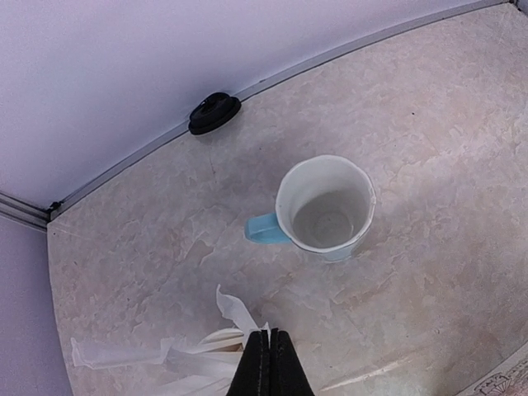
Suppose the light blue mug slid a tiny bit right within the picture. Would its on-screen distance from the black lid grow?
yes
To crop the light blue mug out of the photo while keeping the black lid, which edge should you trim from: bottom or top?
bottom
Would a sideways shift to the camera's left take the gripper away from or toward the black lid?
toward
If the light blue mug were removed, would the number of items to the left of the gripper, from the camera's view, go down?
no
